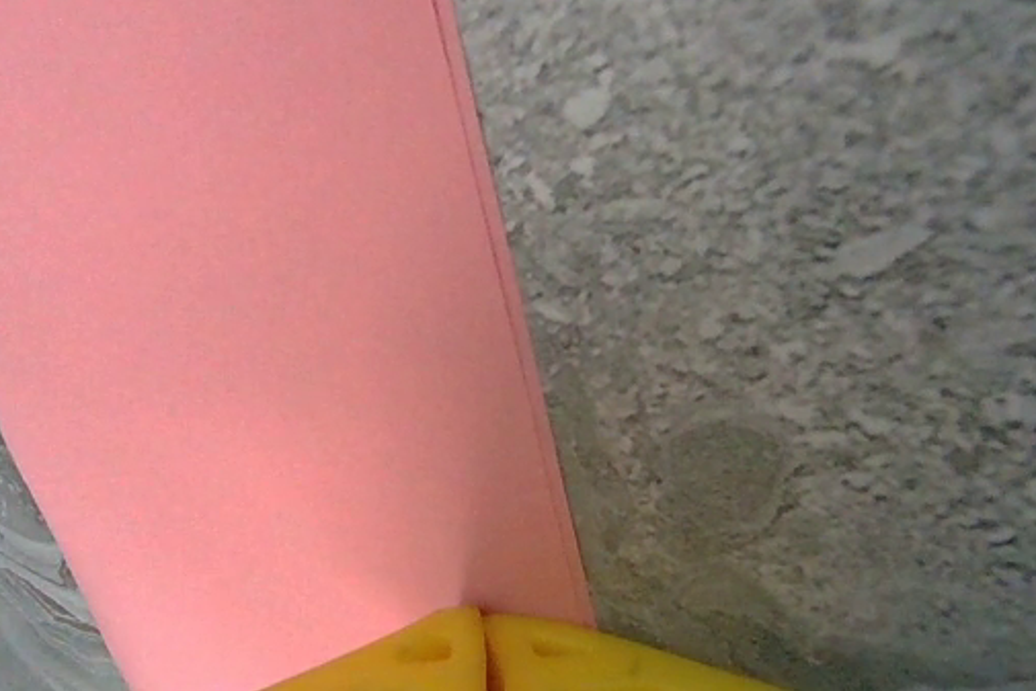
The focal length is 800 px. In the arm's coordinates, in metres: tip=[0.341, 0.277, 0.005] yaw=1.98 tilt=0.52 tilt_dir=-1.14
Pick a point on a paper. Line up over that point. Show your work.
Paper: at (158, 93)
Going straight down, the gripper lands at: (510, 642)
Offset right in the image ~ -0.038 m
Offset up in the image ~ 0.060 m
Image right, in the arm's axes = (cos(yaw), sin(yaw)) = (cos(1.98), sin(1.98)) = (-0.398, 0.917)
Image up, in the arm's axes = (-sin(yaw), cos(yaw)) = (-0.917, -0.398)
Move = offset right * image right + offset up * image up = -0.038 * (-0.398, 0.917) + 0.060 * (-0.917, -0.398) = (-0.040, -0.059) m
Target = tip + move = (0.341, 0.277) + (-0.040, -0.059) = (0.301, 0.218) m
Length of the move = sqrt((-0.040)**2 + (-0.059)**2) = 0.071 m
Lined up already (within 0.02 m)? 0.071 >= 0.02, so no
